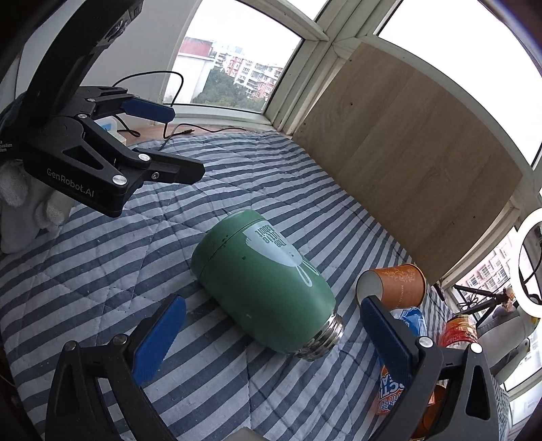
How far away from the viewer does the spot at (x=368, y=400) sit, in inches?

Looks like 6.0 in.

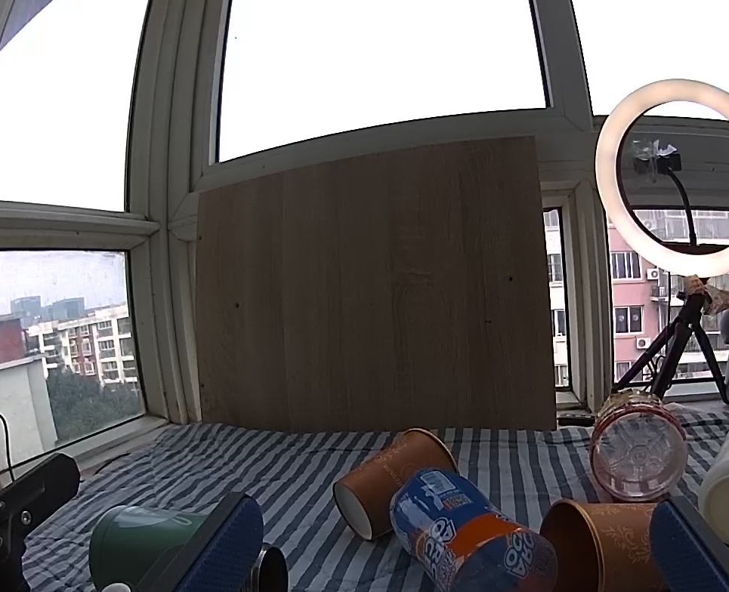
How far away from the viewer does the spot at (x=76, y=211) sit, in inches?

Looks like 24.4 in.

